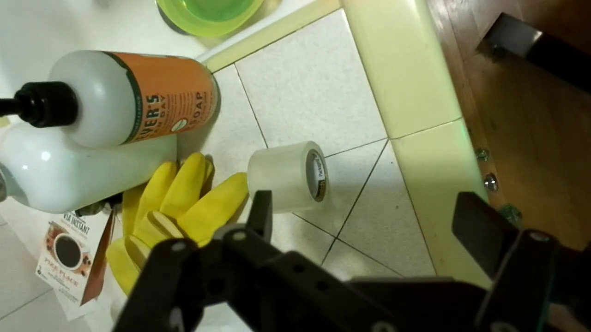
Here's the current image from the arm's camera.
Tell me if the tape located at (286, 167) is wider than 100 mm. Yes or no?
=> no
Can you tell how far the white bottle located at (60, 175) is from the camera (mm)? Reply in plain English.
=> The range from the camera to the white bottle located at (60, 175) is 242 mm.
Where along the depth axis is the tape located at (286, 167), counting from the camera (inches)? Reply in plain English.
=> In this image, the depth of the tape located at (286, 167) is roughly 10.2 in.
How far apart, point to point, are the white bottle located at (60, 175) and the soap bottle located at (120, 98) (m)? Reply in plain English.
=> distance from the white bottle located at (60, 175) to the soap bottle located at (120, 98) is roughly 0.078 m
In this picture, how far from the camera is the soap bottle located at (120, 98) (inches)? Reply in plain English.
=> The distance from the camera to the soap bottle located at (120, 98) is 8.7 in.
